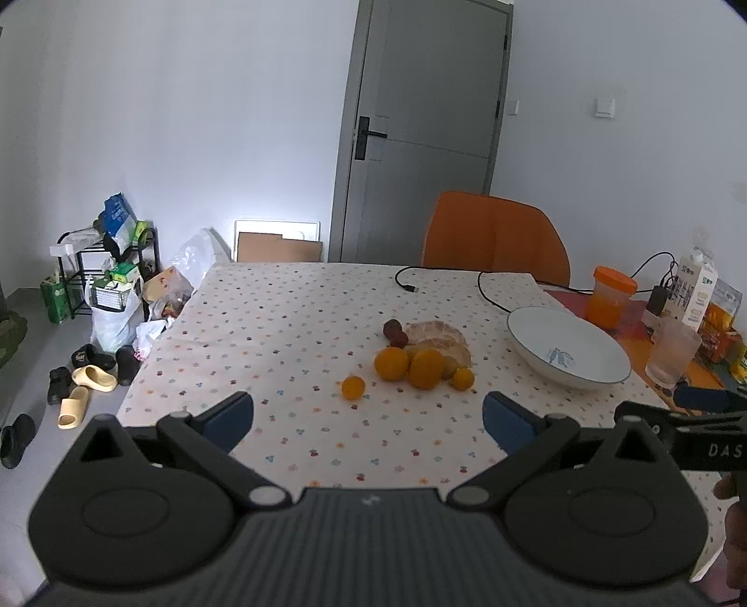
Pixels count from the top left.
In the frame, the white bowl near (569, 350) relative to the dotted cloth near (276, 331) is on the right.
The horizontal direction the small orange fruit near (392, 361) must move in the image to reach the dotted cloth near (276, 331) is left.
